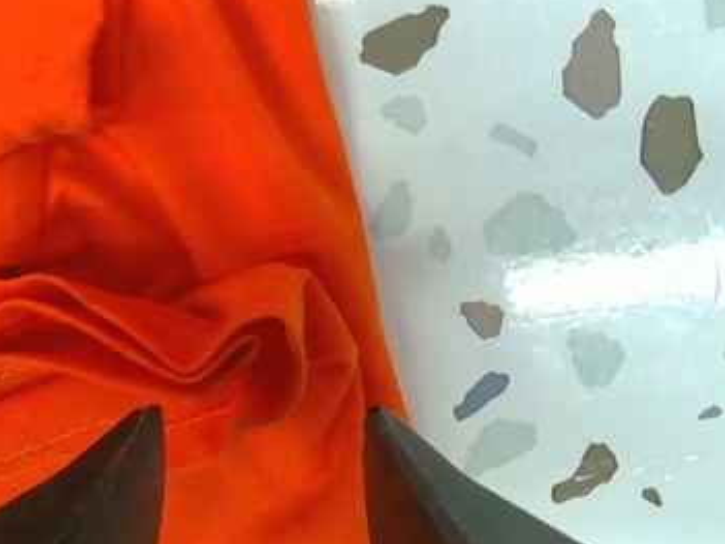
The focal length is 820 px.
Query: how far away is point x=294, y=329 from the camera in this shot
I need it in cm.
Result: I'd say 16.1 cm.
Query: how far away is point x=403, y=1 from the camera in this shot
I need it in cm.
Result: I'd say 17.6 cm.
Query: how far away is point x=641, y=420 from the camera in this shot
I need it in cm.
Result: I'd say 20.1 cm.
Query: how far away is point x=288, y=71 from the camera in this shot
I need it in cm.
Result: I'd say 17.3 cm.
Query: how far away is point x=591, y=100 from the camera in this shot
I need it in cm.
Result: I'd say 18.0 cm.
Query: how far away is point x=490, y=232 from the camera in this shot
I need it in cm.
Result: I'd say 18.9 cm.
